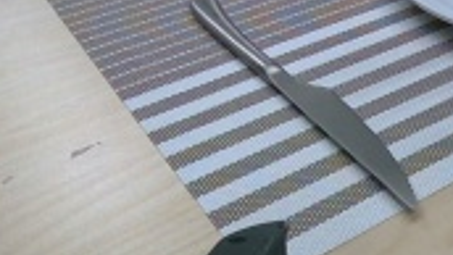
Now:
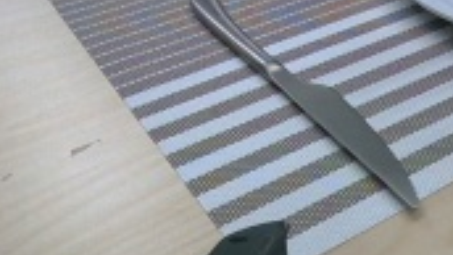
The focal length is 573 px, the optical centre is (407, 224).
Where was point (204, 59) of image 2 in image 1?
[203, 61]
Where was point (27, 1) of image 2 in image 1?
[28, 4]
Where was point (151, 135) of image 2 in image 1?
[151, 137]
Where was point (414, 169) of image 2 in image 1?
[413, 170]
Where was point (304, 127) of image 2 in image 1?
[303, 129]
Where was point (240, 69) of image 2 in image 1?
[240, 72]
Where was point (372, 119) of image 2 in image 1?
[371, 121]
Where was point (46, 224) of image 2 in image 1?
[46, 227]
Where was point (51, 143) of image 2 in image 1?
[51, 145]
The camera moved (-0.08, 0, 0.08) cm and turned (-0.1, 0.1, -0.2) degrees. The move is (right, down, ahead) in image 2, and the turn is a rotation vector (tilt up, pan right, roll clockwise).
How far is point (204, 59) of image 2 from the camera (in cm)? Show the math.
Same point in image 1: (203, 61)
Lens distortion: small
Without the rotation = (203, 61) rotated by (0.1, -0.1, 0.2) degrees = (202, 59)
Parallax in x = 202 − 204 = -2 px, too small to triangulate
Depth by eye ≈ 31.8 cm
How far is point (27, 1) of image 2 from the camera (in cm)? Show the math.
Same point in image 1: (28, 4)
Lens distortion: too large to triangulate
Depth by eye ≈ 36.7 cm
